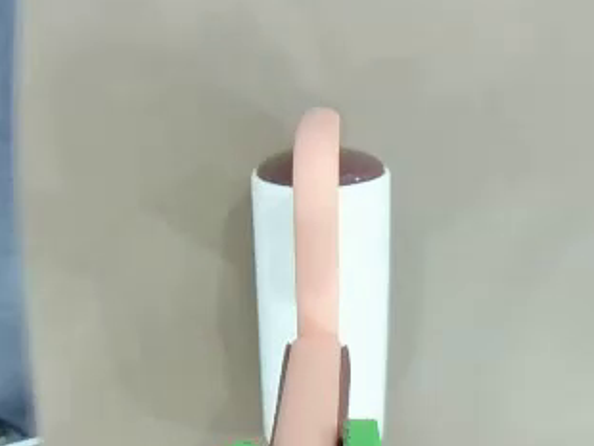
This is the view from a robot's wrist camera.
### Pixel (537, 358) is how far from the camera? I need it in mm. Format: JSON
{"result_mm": 311}

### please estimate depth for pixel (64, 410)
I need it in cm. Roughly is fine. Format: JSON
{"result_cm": 24}

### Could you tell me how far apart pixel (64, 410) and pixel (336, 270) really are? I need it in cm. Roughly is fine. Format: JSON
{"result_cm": 12}

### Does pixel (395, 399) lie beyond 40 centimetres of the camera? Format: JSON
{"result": false}

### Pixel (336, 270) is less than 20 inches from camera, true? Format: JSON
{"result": true}

